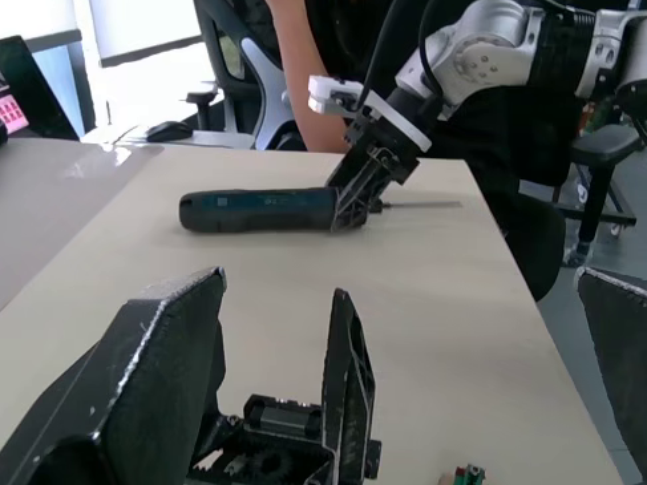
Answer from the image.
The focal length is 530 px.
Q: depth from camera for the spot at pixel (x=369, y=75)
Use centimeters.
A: 46.9 cm.
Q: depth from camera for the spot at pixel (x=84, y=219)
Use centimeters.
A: 52.2 cm.
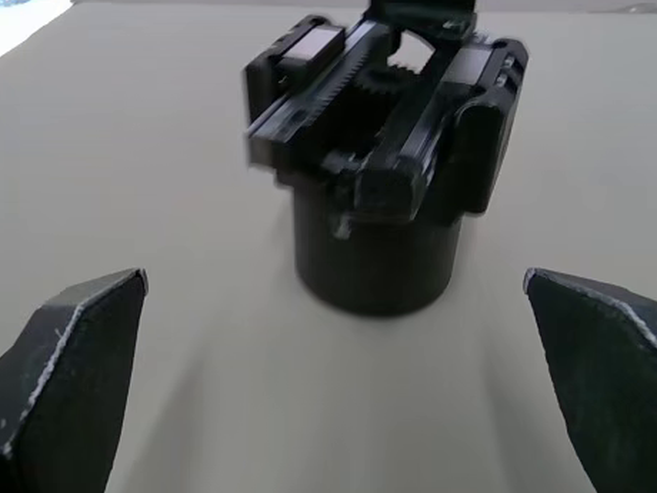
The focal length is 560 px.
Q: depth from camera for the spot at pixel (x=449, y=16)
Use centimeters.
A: 15.9 cm.
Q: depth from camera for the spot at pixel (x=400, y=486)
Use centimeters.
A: 11.4 cm.
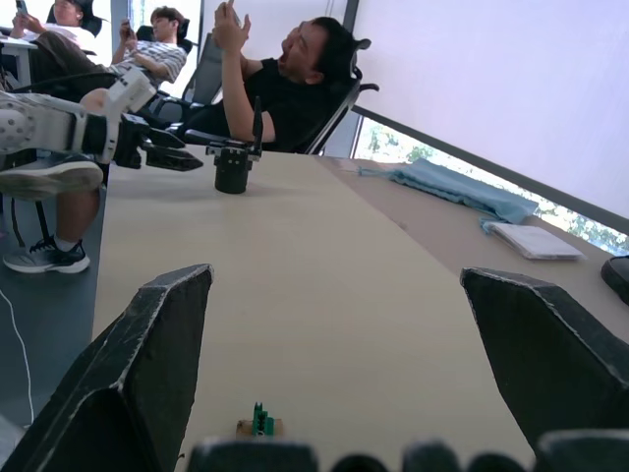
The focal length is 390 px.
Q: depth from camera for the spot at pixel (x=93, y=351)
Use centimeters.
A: 6.1 cm.
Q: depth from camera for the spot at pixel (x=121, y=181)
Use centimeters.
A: 50.4 cm.
